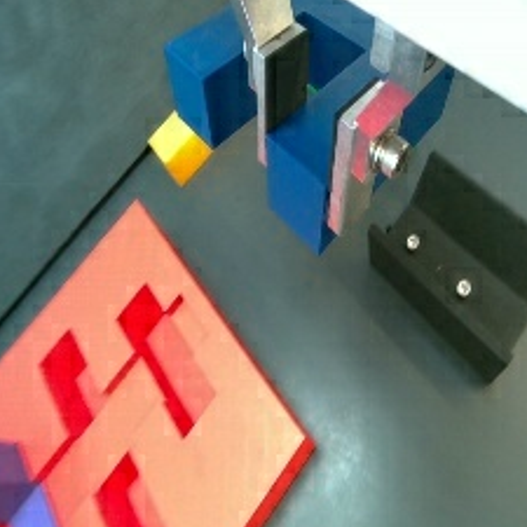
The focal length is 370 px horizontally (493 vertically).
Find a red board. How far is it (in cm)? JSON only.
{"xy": [144, 420], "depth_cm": 27.4}
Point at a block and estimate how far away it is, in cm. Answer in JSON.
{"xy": [179, 148], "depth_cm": 38.6}
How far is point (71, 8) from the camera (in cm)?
39.4
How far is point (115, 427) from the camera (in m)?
0.288
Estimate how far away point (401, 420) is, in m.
0.285
